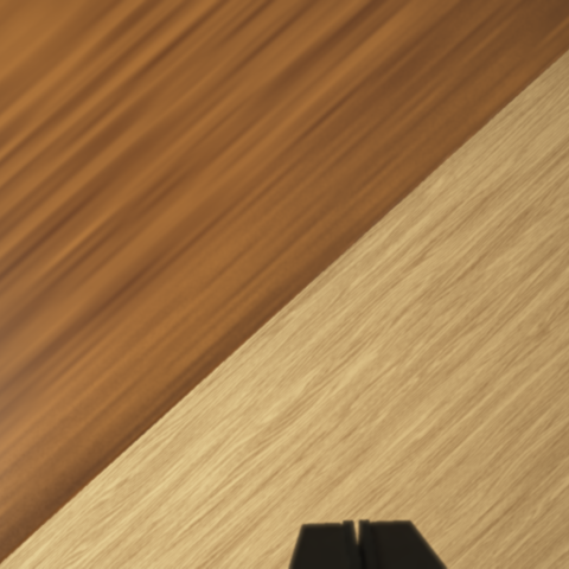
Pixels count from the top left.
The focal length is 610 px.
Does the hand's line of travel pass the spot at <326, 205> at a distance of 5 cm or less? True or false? true
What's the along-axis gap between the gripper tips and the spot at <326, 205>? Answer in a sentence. The remaining forward travel before the fingers are even with the spot at <326, 205> is 14 cm.
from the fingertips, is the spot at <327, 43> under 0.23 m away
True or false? true
